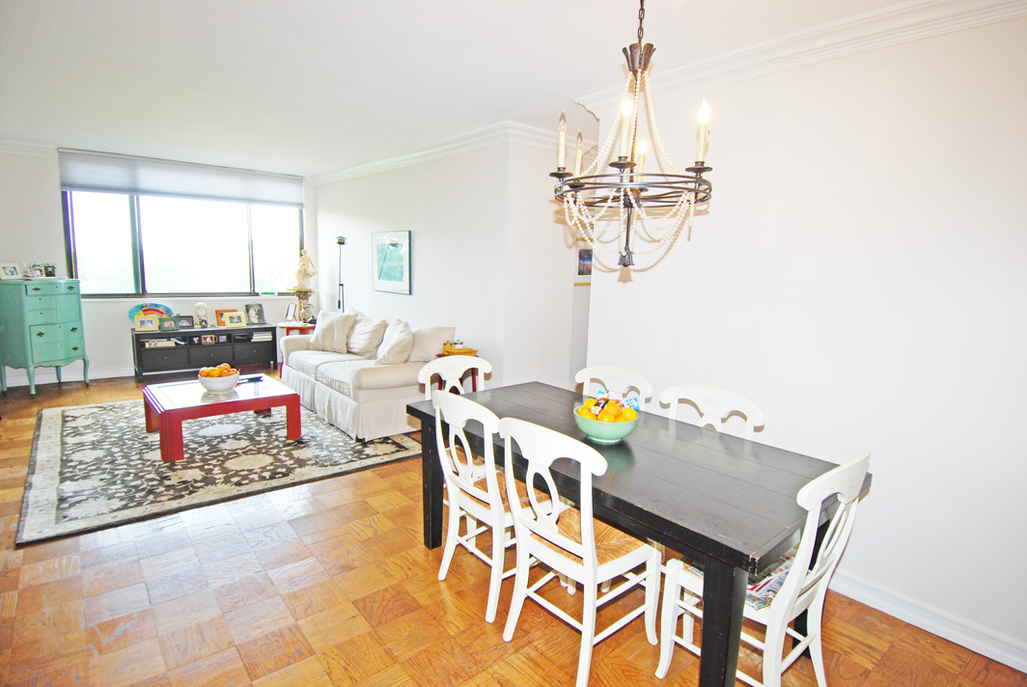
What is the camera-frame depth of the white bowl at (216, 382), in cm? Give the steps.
Opposite edges: (198, 380), (239, 377)
Physical size parallel to the image plane ≈ 33.8 cm
Size in the image = sqrt((239 - 198)^2 + (380 - 377)^2) = 41 px
Focal length ≈ 510 px
Depth = focal length * physical size / size in the image = 510 * 33.8 / 41 = 420.4 cm
